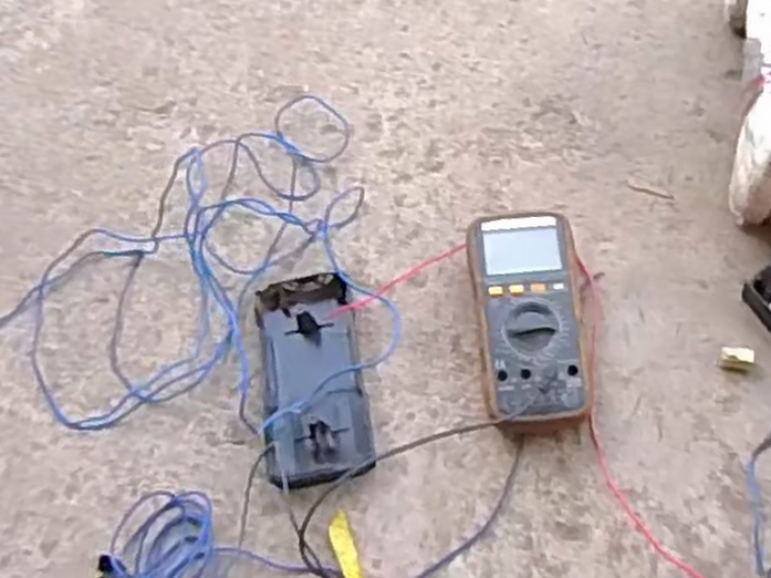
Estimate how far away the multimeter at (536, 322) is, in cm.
75.3
